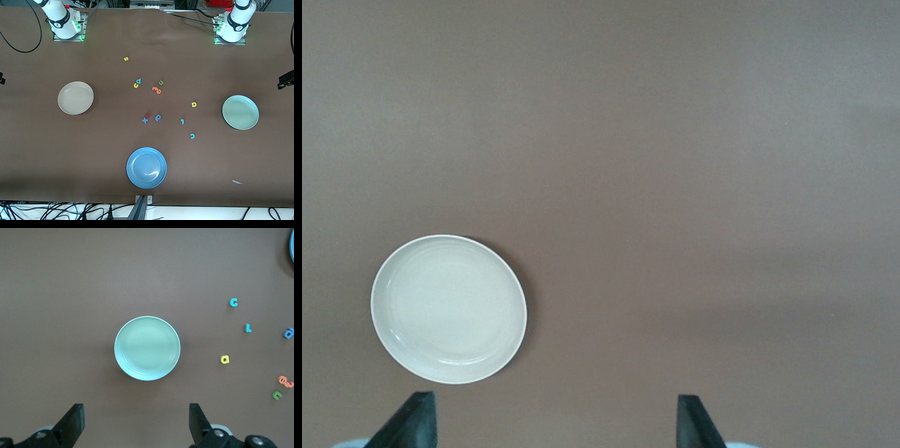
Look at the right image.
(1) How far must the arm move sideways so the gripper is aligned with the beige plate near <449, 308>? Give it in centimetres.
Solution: That's 16.6 centimetres to the left.
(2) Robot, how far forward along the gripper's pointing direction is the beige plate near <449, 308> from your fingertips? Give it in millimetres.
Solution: It's 371 millimetres.
